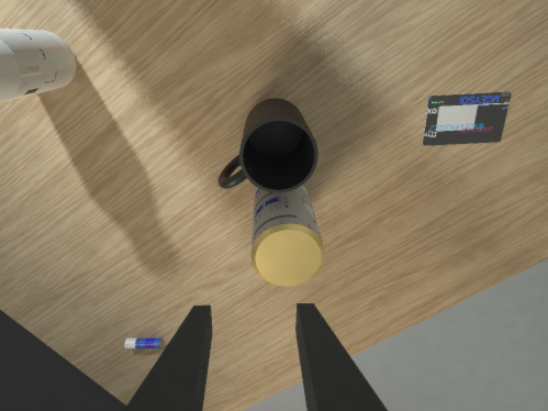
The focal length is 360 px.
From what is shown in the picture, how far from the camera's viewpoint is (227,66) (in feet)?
1.175

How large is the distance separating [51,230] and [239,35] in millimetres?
323

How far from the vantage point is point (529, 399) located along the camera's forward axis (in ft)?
4.983

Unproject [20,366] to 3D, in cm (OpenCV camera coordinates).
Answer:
(-39.0, 24.6, 54.0)

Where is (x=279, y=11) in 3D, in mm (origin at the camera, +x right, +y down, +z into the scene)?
(5, -187, 339)

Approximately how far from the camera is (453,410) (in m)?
1.537

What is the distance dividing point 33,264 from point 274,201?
0.337 metres

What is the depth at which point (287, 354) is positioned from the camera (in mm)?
531

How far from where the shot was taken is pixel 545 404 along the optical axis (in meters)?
1.536

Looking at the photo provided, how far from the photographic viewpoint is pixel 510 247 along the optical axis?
0.462m

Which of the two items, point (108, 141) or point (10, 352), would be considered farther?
point (10, 352)

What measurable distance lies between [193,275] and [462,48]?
0.400 metres

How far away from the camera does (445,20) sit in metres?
0.347

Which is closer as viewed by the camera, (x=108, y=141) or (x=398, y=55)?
(x=398, y=55)

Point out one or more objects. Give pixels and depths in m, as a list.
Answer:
- card (466,119): 0.389 m
- can (286,237): 0.305 m
- mug (274,150): 0.393 m
- battery (144,343): 0.498 m

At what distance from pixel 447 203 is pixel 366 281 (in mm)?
142

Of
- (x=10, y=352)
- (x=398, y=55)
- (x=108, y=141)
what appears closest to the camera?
(x=398, y=55)

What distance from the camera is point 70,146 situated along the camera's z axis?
388 millimetres
